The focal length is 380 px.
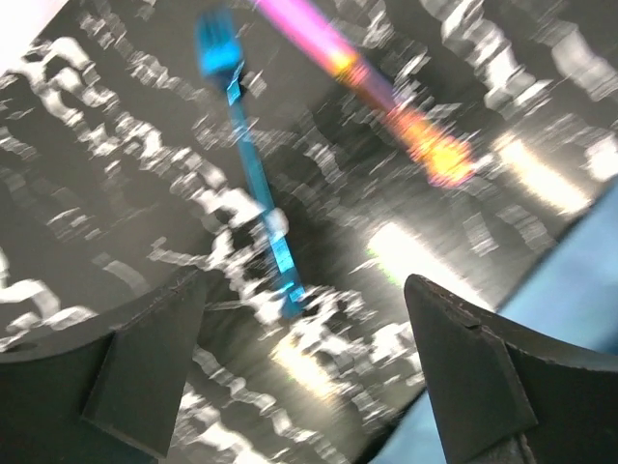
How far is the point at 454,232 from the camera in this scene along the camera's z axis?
10.21 inches

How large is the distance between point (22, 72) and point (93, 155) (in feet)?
0.241

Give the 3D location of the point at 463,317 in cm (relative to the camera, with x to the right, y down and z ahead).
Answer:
(4.1, 2.2, 10.0)

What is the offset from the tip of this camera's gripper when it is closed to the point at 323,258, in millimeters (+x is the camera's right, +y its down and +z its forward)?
(11, -4, 110)

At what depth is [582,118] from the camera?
0.846ft

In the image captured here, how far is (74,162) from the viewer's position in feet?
0.843

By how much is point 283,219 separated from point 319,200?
2.8 cm

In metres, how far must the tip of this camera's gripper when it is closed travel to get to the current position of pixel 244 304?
0.122

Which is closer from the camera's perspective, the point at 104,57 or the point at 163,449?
the point at 163,449

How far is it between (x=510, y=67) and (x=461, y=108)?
45 millimetres

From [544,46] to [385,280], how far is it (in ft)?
0.639

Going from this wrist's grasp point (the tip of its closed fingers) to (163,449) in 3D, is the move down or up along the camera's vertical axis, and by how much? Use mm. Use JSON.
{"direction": "down", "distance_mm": 45}

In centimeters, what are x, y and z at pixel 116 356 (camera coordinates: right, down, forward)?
(-4.3, 2.7, 8.3)

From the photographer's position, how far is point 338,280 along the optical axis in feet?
0.852

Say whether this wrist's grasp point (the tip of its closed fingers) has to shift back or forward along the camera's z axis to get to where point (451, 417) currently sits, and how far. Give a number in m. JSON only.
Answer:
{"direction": "back", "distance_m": 0.043}

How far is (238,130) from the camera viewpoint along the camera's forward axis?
25.7cm

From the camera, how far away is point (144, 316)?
98 millimetres

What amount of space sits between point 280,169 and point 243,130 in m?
0.037

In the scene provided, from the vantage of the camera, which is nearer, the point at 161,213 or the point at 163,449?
the point at 163,449

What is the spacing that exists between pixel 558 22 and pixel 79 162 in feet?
1.127

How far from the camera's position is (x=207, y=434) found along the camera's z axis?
0.262m

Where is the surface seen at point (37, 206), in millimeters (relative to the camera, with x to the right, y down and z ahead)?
(-189, -20, 258)

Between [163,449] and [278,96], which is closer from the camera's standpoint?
[163,449]

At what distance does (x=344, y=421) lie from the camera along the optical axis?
0.859 ft

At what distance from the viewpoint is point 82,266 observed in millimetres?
259
